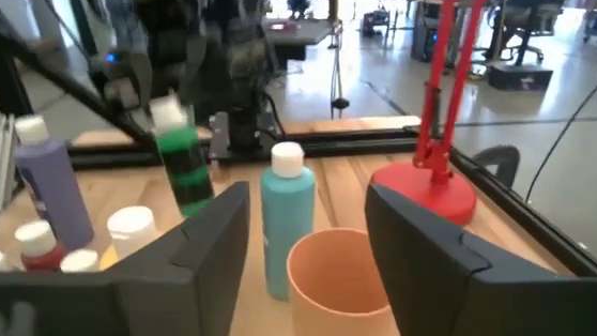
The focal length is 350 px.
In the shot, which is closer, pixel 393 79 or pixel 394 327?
pixel 394 327

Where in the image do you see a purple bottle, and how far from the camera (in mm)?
(54, 192), 374 mm

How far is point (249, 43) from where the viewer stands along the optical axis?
1.111 ft

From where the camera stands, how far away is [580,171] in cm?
226.9

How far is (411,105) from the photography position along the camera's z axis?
11.081ft

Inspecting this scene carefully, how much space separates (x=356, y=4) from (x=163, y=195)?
528.5 centimetres

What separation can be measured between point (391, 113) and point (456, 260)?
327.0 cm

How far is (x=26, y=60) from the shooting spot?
0.49 m

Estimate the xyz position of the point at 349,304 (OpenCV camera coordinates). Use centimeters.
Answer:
(3.9, 10.6, 27.4)

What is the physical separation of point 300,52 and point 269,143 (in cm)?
46.2

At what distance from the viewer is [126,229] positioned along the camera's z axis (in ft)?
0.67

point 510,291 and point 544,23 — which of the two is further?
point 544,23

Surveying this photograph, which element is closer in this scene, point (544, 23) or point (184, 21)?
point (184, 21)

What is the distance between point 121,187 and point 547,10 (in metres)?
4.92

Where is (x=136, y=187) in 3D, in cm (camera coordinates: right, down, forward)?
(-26.1, 3.2, 54.6)

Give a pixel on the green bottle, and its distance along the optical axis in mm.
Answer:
[184, 161], 278 mm

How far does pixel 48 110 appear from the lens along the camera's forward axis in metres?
3.12

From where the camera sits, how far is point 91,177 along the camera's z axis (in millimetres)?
572

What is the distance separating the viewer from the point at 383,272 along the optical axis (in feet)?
0.31
